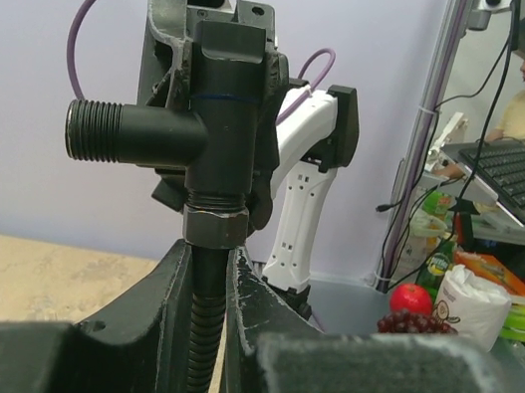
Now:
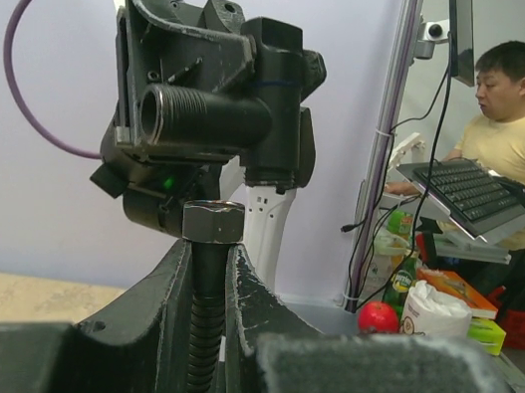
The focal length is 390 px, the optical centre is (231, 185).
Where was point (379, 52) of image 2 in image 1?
[427, 22]
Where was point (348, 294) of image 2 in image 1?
[380, 274]
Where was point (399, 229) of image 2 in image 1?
[436, 209]
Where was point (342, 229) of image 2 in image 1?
[377, 209]
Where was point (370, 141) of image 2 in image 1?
[412, 119]
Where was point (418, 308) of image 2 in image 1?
[455, 293]
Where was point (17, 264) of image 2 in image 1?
[54, 232]
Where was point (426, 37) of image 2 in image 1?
[482, 6]
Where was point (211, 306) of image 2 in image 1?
moved
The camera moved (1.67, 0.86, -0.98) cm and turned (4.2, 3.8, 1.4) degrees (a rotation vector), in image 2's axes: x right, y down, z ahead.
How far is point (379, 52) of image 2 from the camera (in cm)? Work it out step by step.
Match in image 1: (427, 22)
Lens distortion: small
With the camera's turn undone = (427, 22) rotated by (-4.2, -3.8, -1.4) degrees = (387, 55)
Disparity in x = 387 - 379 = 8 px, too small to triangulate
Estimated depth ~ 79.5 cm
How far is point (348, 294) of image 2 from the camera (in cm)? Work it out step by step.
Match in image 1: (380, 274)
Lens distortion: small
With the camera's turn undone = (380, 274) rotated by (-4.2, -3.8, -1.4) degrees = (356, 299)
Disparity in x = 356 - 348 = 8 px, too small to triangulate
Estimated depth ~ 90.5 cm
